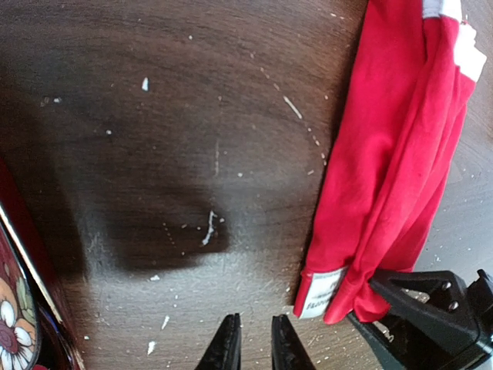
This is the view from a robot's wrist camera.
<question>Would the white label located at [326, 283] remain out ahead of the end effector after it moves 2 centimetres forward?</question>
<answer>Yes.</answer>
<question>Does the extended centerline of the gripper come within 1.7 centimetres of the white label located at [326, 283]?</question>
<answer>No.</answer>
